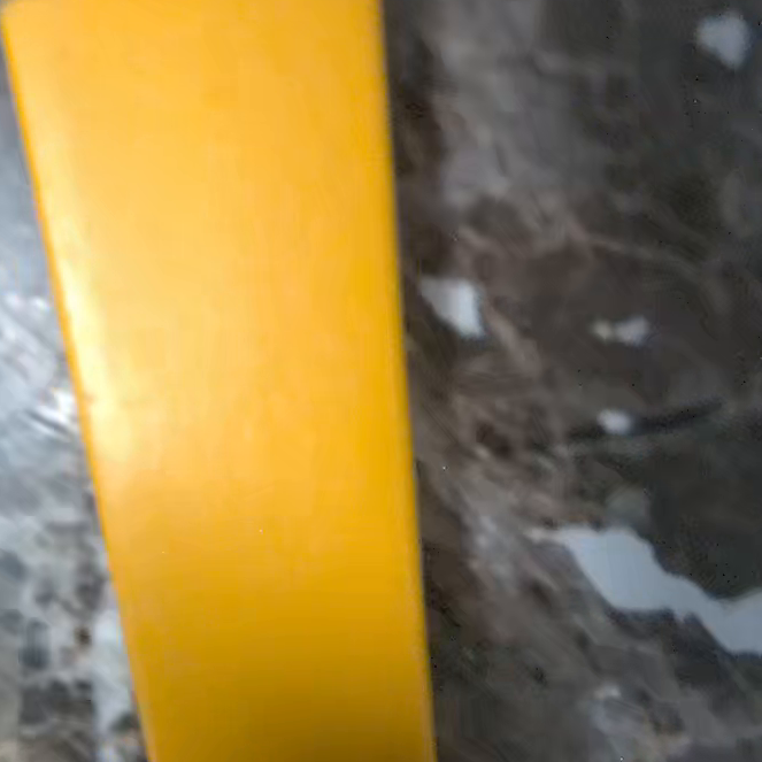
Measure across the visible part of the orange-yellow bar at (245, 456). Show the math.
Real span ≈ 3.0 cm
Edge pixels: (92, 477), (409, 434)
Span in the image = √((409 - 92)² + (477 - 434)²) = 320 px
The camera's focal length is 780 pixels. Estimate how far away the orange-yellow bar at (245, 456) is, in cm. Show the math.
Depth = focal length × real span / span in the image = 780 × 3.0 / 320 = 7.3 cm
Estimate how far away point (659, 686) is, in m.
0.094
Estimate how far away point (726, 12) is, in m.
0.072
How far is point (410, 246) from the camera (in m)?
0.078
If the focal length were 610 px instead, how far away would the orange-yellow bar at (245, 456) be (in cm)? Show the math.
Depth = focal length × real span / span in the image = 610 × 3.0 / 320 = 5.7 cm
